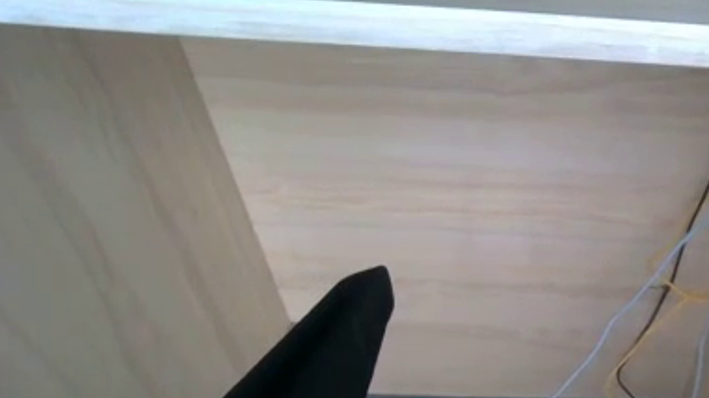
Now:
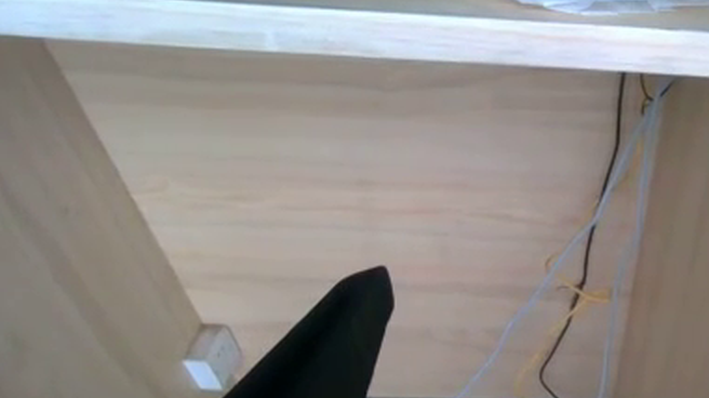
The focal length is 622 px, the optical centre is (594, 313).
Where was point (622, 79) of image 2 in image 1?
out of view
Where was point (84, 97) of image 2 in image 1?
[212, 100]
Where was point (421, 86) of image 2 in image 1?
[541, 90]
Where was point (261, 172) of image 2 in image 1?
[372, 173]
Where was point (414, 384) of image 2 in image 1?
[490, 383]
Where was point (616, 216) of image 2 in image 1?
out of view
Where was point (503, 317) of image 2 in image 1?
[588, 316]
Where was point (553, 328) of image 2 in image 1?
[636, 327]
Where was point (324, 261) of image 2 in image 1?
[420, 261]
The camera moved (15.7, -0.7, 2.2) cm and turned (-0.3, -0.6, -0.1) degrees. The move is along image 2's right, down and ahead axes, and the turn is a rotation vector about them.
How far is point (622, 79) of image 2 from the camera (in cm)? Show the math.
Match in image 1: out of view, so can't triangulate
Depth by eye ≈ 76.1 cm
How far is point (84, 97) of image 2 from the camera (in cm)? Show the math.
Match in image 1: (212, 100)
Lens distortion: too large to triangulate
Depth by eye ≈ 76.5 cm
